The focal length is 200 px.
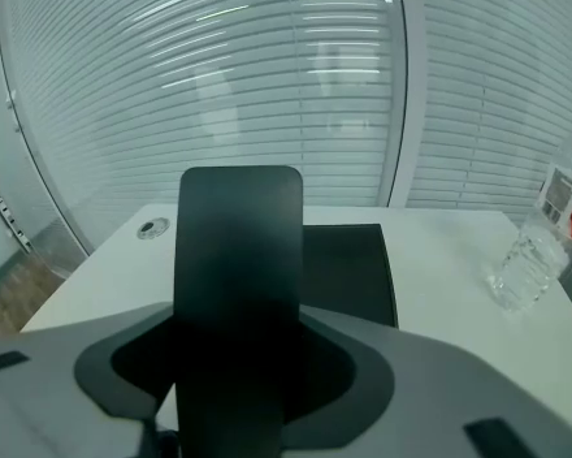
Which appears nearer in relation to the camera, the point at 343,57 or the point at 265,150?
the point at 343,57

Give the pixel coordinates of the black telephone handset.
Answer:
(239,233)

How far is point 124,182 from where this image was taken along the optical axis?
0.39m

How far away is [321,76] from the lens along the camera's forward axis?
0.857 feet

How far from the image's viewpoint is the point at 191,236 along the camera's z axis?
76mm

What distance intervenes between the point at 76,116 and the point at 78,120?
14 millimetres

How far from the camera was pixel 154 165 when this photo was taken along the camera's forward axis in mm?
358

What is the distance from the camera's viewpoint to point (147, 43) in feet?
0.67

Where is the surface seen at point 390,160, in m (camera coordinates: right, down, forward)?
(0.188, -0.115, 0.329)

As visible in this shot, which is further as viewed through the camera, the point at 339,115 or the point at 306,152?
the point at 306,152

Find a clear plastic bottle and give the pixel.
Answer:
(538,242)

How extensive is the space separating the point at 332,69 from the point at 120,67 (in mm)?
399

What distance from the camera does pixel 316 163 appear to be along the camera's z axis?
0.35 m

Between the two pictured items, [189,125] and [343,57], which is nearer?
[343,57]

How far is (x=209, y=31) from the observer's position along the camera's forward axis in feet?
0.69

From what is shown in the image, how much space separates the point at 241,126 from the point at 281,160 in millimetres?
96

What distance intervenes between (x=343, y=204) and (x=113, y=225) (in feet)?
2.23

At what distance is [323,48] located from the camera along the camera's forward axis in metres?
0.23

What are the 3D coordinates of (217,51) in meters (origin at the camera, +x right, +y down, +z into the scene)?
(-0.096, -0.290, 0.233)
